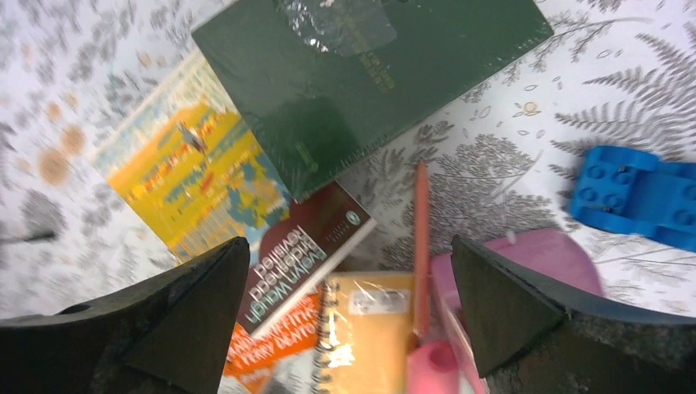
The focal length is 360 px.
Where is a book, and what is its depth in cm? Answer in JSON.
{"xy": [182, 162], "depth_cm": 27.4}
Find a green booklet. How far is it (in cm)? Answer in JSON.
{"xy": [336, 70], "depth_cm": 25.2}
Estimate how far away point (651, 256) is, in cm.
25.7
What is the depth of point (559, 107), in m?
0.26
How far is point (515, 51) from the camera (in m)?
0.25
